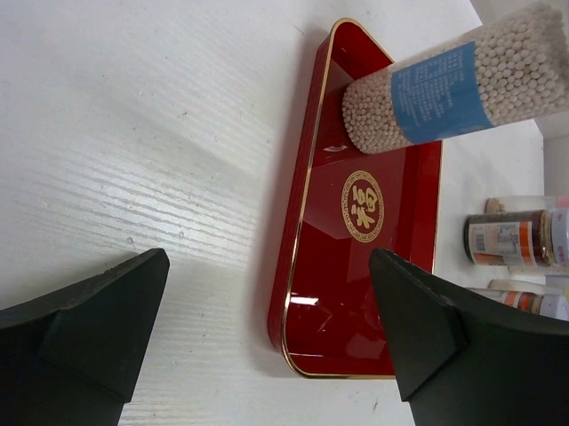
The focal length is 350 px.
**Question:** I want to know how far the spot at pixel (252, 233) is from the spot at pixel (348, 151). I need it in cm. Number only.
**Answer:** 10.9

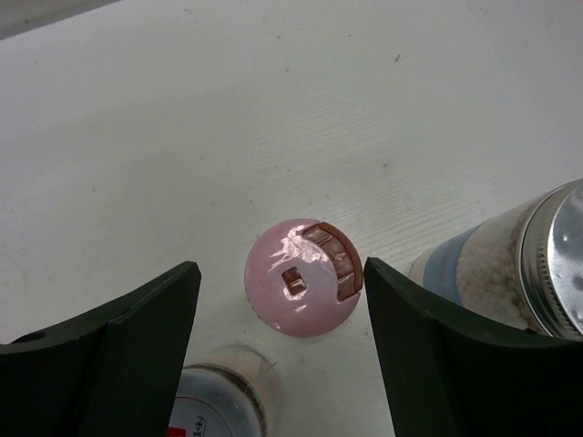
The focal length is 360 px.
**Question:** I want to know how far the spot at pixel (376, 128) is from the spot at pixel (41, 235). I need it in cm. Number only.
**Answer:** 26.2

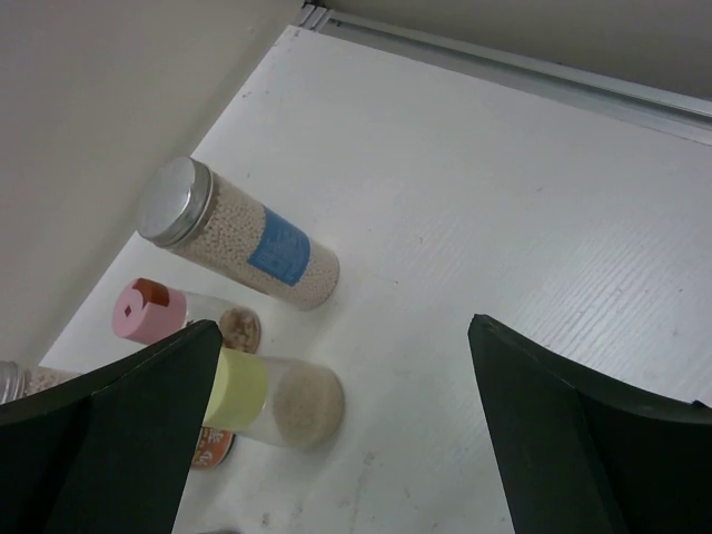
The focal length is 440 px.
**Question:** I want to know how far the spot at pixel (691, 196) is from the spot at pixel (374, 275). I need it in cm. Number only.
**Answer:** 21.0

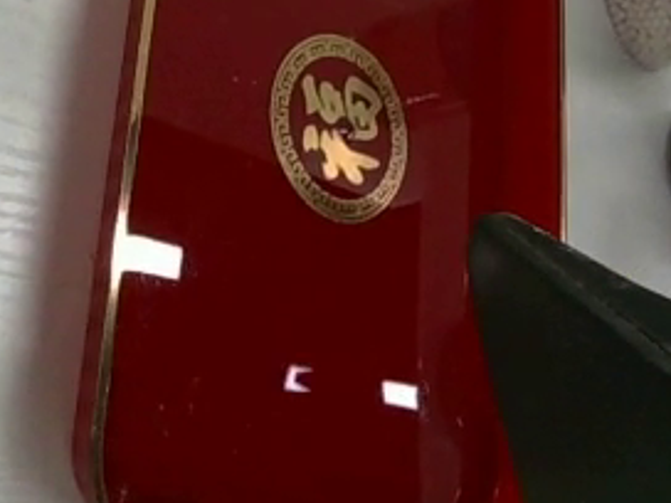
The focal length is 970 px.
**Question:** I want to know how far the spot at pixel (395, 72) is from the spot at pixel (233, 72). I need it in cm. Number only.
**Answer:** 6.5

